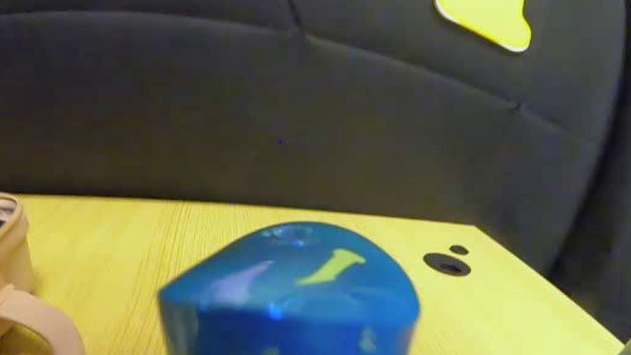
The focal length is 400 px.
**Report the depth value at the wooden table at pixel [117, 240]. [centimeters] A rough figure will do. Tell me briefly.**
From the viewpoint of this photo, the wooden table at pixel [117, 240] is 34 cm away.

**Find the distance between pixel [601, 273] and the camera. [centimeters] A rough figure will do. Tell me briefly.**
Pixel [601, 273] has a depth from the camera of 54 cm.

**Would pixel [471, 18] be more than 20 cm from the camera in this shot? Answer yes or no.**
Yes

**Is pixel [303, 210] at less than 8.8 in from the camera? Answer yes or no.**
No

